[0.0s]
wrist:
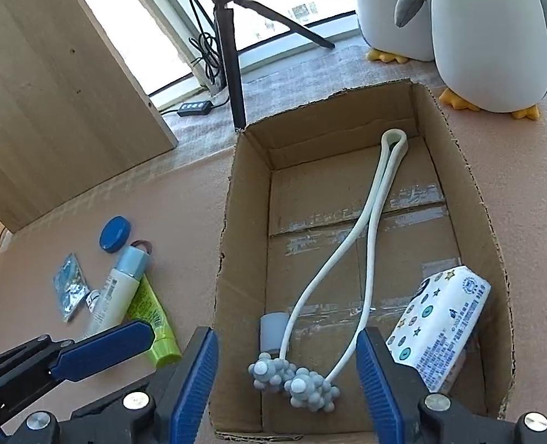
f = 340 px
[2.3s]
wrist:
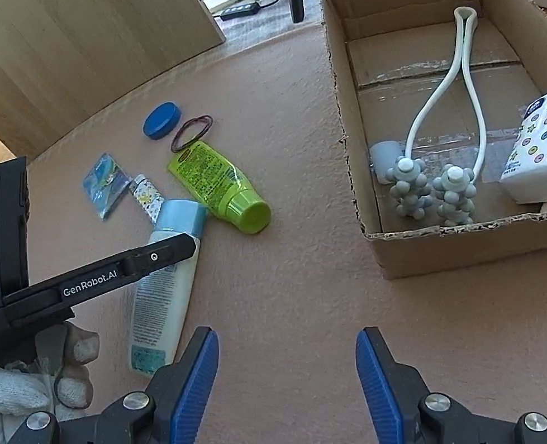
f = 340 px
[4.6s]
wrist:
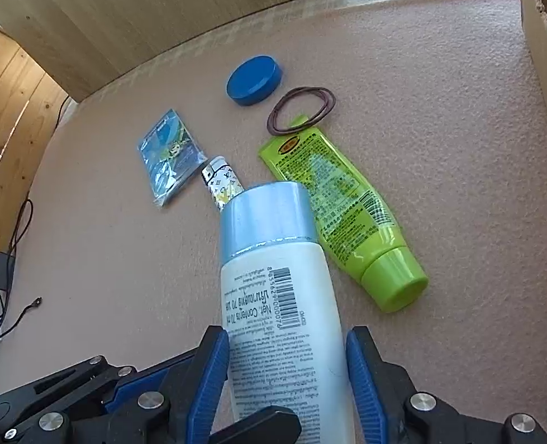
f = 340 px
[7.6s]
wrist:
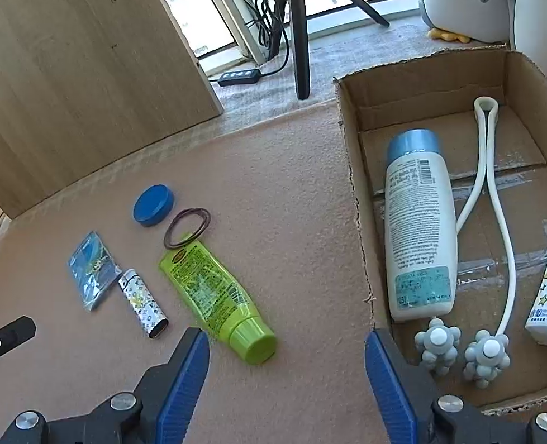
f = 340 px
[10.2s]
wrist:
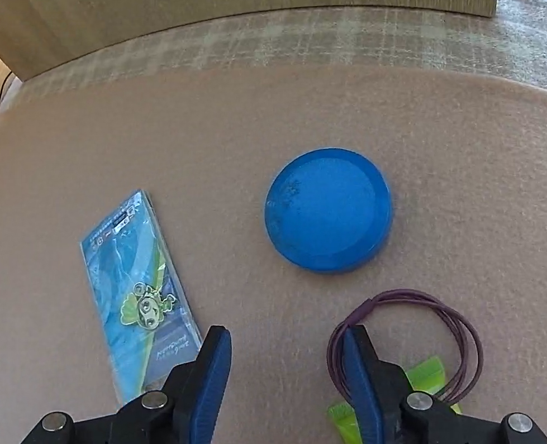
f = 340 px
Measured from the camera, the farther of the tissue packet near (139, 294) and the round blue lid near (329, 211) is the tissue packet.
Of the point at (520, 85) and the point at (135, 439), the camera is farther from the point at (520, 85).
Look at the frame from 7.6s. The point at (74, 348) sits 30.6 cm from the camera.
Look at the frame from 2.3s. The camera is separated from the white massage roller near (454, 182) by 15.4 cm.
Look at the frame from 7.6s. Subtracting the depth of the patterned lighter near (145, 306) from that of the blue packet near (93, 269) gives 6.6 cm.
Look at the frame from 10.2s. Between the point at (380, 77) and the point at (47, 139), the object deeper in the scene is the point at (47, 139).
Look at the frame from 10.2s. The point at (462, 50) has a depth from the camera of 14.1 cm.
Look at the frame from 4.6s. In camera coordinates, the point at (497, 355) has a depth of 12.7 cm.
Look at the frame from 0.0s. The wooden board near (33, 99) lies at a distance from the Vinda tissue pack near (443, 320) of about 58.3 cm.
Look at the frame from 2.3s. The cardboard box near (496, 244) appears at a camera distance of 14.3 cm.
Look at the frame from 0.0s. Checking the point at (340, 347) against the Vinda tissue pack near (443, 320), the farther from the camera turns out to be the point at (340, 347).
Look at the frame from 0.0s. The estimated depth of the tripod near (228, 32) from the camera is 36.0 cm.
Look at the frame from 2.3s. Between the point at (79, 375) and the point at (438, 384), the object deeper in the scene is the point at (79, 375).
